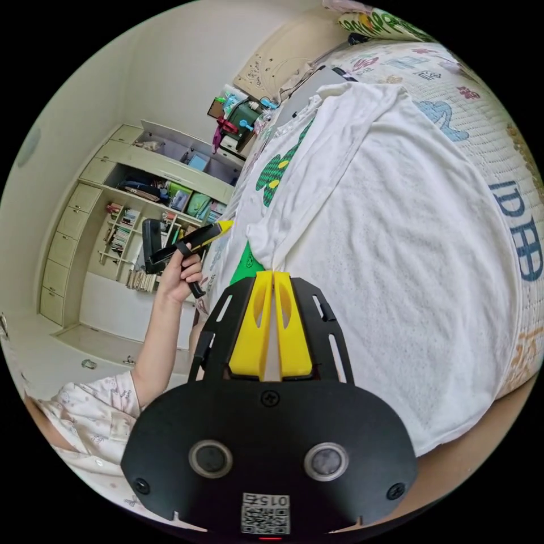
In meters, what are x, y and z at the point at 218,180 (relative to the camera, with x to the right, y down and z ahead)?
(-1.088, -2.071, 2.991)

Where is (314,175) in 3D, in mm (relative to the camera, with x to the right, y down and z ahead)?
(86, -187, 257)

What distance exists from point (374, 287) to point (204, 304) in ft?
2.529

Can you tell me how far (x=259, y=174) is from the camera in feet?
1.849

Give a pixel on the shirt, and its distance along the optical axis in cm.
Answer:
(396, 238), 12.6 cm

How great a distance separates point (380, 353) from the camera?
11.3cm

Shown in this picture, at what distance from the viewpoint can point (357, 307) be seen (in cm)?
14.6

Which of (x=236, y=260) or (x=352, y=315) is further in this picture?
(x=236, y=260)

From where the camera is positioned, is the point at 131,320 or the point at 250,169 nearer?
the point at 250,169

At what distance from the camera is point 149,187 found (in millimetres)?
2268

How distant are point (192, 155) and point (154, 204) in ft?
5.079

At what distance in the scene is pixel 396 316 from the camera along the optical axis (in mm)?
111

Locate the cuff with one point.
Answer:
(259, 237)

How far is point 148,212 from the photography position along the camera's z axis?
258.0 cm

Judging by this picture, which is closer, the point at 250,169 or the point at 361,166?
the point at 361,166

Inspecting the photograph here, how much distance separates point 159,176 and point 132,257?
172.7 cm

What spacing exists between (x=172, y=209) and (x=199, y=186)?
2.451 ft

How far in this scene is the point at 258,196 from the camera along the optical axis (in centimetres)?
49.5

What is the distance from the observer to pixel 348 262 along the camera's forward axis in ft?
0.561
